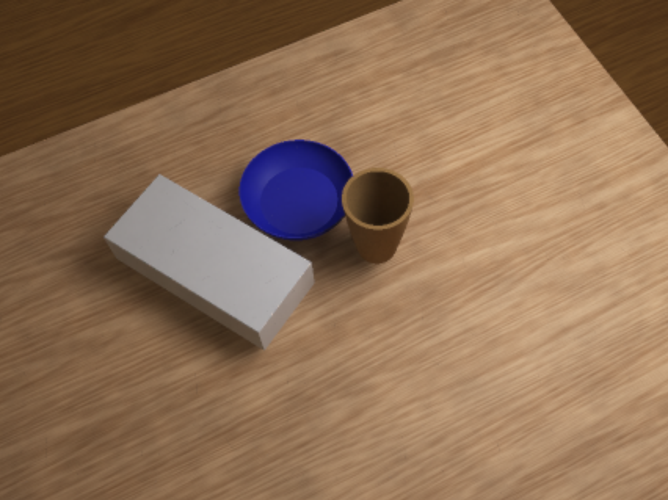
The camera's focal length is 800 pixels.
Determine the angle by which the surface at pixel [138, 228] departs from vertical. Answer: 90 degrees
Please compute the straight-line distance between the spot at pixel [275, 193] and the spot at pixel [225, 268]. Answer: 125 millimetres
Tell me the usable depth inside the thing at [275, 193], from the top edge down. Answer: 26 millimetres
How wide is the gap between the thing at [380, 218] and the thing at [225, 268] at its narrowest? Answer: 49 millimetres
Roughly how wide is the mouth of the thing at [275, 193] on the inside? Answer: 119 millimetres
